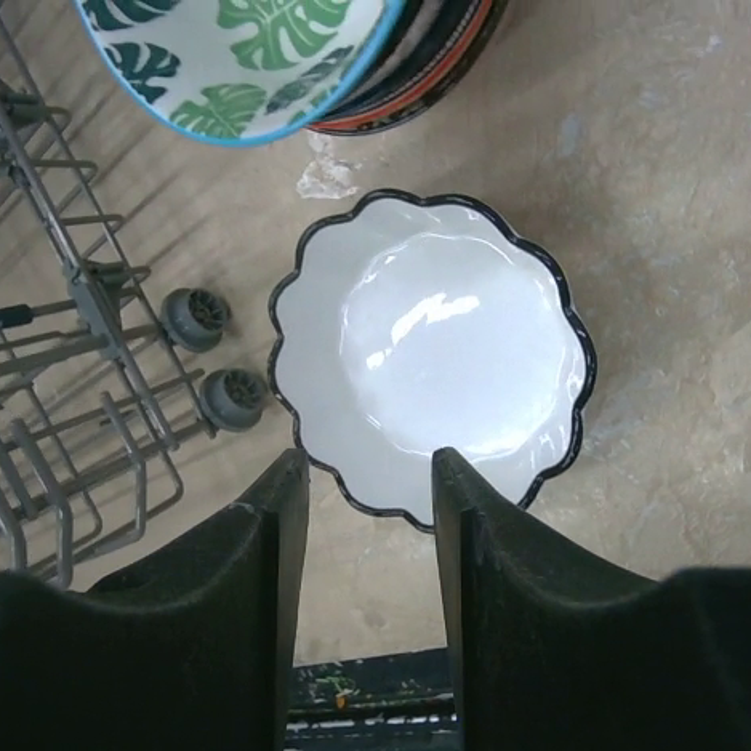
In reality, the larger of the small wheel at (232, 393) and the white bowl at (429, 327) is the white bowl.
The photo shows the leaf bowl at (237, 72), relative to the white bowl at (429, 327), on the left.
For the white bowl at (429, 327) to get to the small wheel, it must be dragged across the image to the left.
Distance to the camera of the white bowl at (429, 327), compared with the leaf bowl at (237, 72): farther.
In image terms, the vertical direction the leaf bowl at (237, 72) must move to reach the small wheel is down.
Toward the white bowl at (429, 327), the leaf bowl at (237, 72) must move in the image in this vertical direction: down.
Compared with the leaf bowl at (237, 72), the small wheel is, in distance from the camera, farther.
